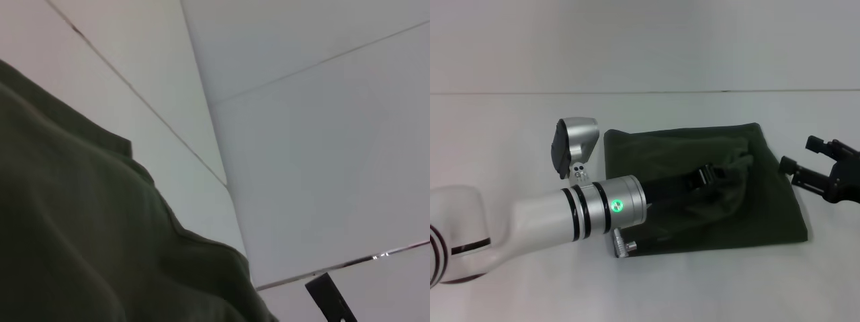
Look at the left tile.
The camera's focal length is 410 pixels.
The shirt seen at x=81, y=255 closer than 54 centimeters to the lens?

Yes

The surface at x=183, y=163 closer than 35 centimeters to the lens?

No

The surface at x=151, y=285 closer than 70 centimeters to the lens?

Yes

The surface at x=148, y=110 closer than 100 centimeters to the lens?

Yes

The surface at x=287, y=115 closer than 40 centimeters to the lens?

No

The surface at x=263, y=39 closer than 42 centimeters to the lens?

No

